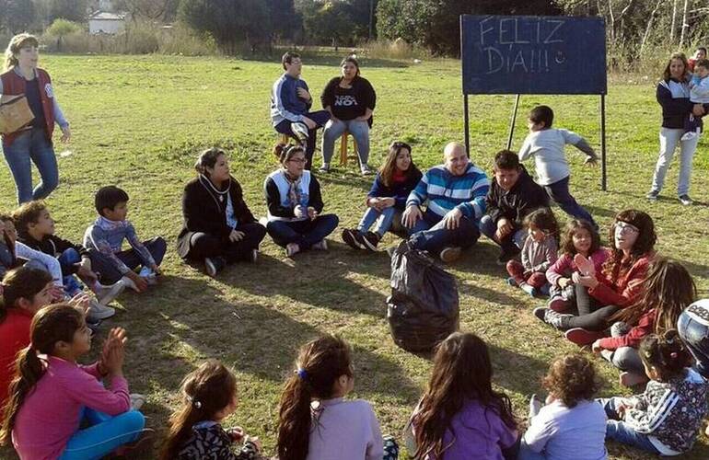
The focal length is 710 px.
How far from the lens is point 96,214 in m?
7.72

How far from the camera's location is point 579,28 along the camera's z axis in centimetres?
831

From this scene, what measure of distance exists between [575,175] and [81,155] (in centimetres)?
720

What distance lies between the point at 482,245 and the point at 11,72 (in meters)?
4.71

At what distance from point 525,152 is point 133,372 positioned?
460 centimetres

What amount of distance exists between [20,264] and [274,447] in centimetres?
231

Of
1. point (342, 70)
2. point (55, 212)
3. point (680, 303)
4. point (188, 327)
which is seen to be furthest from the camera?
point (342, 70)

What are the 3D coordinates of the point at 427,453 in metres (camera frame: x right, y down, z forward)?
(0.32, 0.97, 3.09)

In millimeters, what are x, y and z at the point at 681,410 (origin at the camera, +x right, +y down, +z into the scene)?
(1588, 878, 3430)

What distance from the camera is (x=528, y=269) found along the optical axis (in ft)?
18.9

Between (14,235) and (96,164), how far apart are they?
5715mm

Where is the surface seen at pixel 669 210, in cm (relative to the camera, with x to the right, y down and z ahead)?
(345, -22, 773)

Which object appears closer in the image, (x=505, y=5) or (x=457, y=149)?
(x=457, y=149)

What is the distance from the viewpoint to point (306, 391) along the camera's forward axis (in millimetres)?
3016

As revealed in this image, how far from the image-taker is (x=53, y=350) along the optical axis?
3219mm

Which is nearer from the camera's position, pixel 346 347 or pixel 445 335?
pixel 346 347

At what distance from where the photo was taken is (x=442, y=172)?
648 cm

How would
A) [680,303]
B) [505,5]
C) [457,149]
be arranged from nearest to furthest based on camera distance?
[680,303], [457,149], [505,5]

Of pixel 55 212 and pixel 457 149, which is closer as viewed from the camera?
pixel 457 149

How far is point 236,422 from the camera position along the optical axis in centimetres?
389

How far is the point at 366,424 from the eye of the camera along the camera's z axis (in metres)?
3.08

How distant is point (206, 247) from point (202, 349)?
148 cm

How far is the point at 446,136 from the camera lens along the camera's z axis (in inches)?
471
